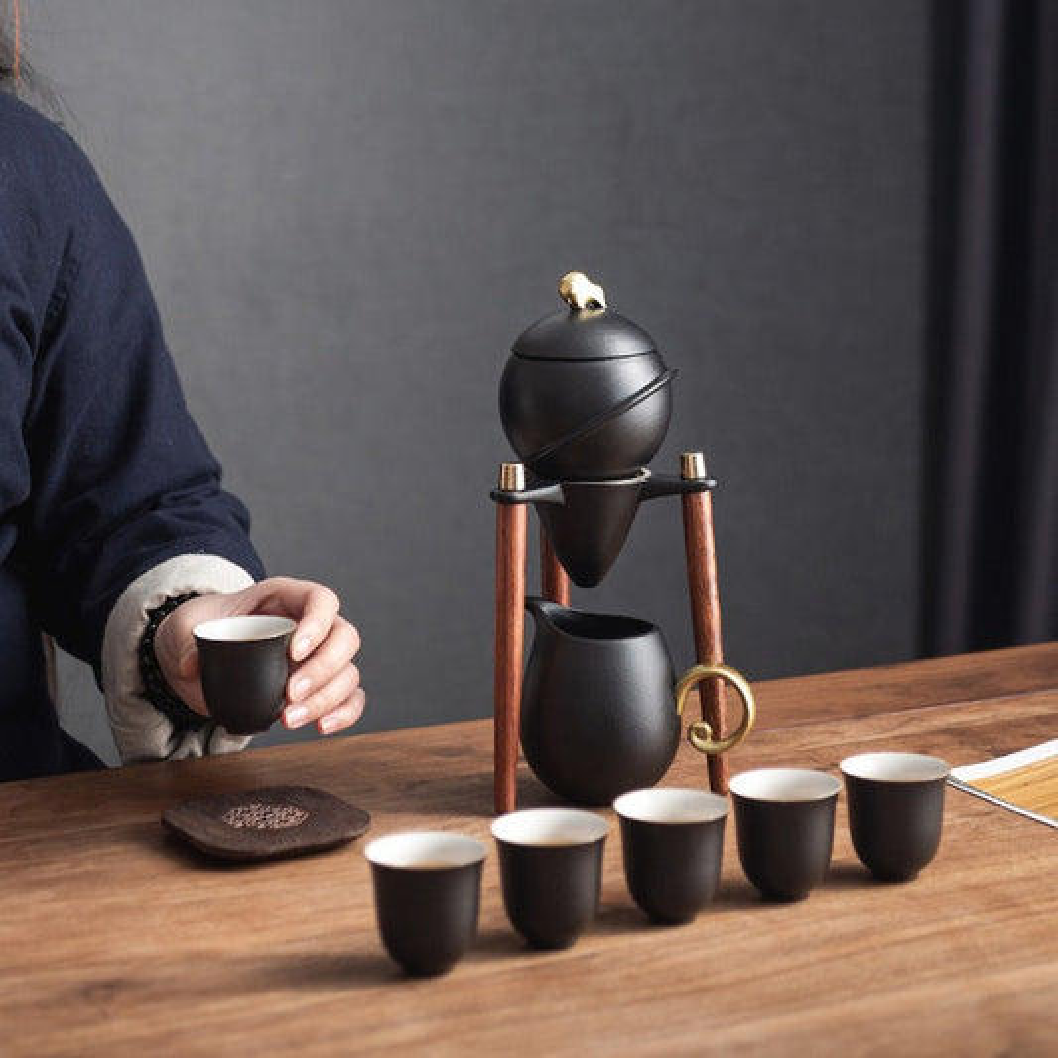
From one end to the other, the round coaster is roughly 0.1 meters.
